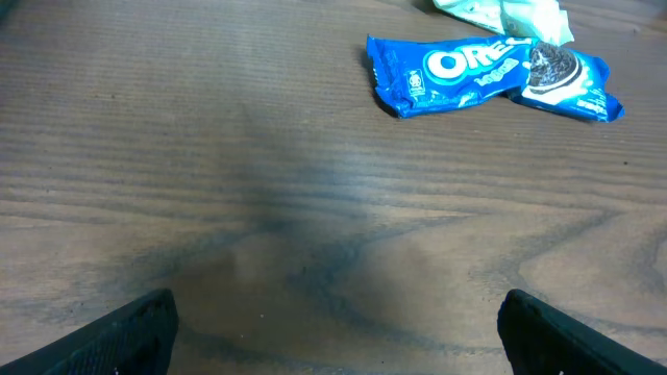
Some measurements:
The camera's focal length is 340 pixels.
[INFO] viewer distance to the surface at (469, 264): 0.192 metres
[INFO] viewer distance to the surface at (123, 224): 0.168 metres
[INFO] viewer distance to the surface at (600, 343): 0.064 metres
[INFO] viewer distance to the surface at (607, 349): 0.062 metres
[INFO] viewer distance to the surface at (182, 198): 0.179 metres
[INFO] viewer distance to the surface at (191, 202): 0.179 metres
